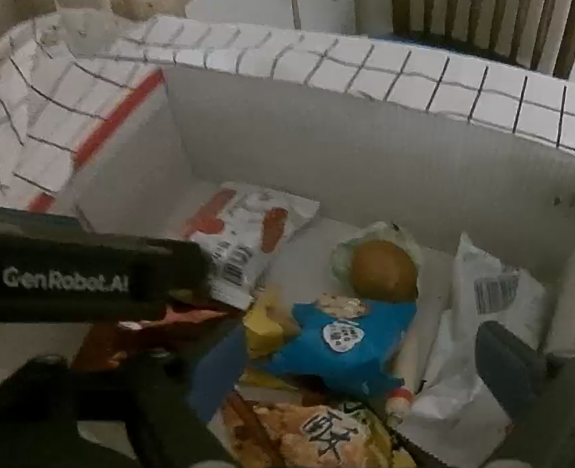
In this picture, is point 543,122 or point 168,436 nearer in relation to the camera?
point 168,436

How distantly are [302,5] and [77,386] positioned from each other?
86.3 centimetres

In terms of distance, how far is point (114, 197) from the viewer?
301mm

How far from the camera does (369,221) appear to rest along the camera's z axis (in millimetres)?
319

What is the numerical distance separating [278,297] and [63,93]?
0.360m

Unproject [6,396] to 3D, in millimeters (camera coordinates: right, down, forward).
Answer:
(-51, 29, 75)

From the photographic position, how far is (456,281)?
0.874 feet

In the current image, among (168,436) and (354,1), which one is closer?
(168,436)

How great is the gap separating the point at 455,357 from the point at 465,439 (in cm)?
5.4

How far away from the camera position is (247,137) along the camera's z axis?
0.315 metres

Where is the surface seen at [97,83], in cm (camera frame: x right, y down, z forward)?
(-20.6, -15.4, 48.8)

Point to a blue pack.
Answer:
(350, 337)

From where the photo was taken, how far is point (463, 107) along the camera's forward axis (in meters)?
0.391

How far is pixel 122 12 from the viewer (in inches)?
21.90

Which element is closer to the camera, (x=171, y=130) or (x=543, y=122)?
(x=171, y=130)

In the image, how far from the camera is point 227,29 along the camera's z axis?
20.26 inches

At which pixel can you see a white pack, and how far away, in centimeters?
[491, 299], 25.5 centimeters

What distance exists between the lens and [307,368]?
0.213m

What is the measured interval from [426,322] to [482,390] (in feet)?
0.237
